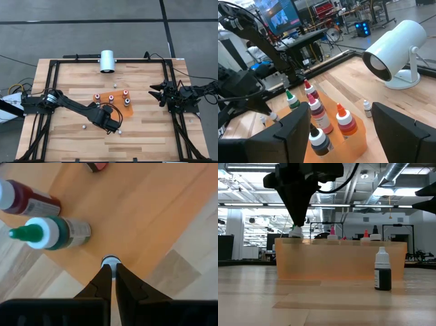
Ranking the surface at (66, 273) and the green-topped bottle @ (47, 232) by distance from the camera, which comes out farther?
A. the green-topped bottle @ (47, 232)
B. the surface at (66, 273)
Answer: B.
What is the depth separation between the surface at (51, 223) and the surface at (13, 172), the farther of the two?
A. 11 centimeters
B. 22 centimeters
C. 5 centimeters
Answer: A.
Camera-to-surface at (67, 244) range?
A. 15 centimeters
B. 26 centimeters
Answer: A.
